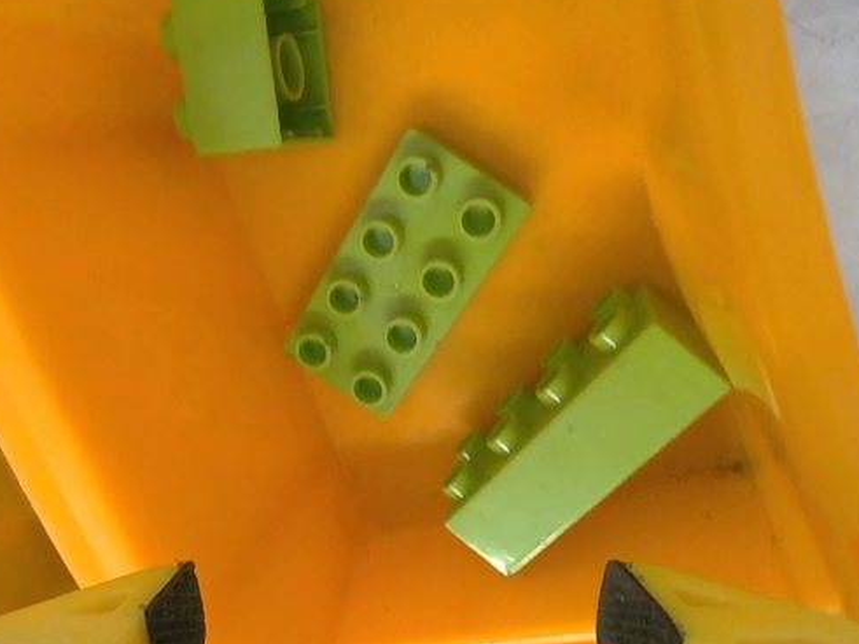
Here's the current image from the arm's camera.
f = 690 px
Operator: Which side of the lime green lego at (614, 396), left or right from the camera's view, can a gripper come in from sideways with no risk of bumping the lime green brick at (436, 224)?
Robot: right
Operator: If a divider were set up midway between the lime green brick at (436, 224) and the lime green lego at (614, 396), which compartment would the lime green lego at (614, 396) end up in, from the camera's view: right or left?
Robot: right
